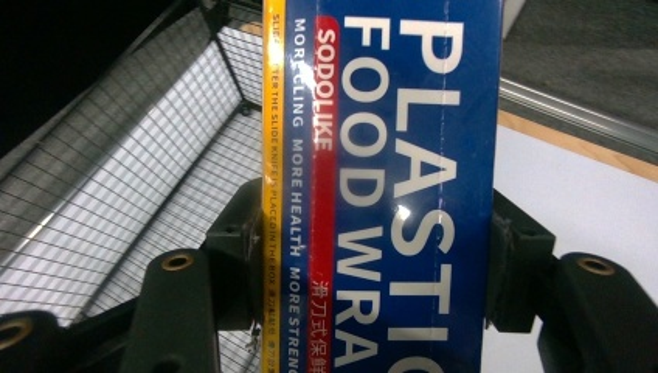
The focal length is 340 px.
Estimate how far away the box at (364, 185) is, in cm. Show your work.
True size ≈ 4.6 cm
Endpoints: (264, 185), (490, 187)
Apparent size = √((490 - 264)² + (187 - 185)²) = 226 px
Distance from the camera = focal length × true size / apparent size = 340 × 4.6 / 226 = 6.9 cm
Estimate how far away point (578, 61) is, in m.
1.179
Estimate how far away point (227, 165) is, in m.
0.406
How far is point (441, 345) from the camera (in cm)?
7.1
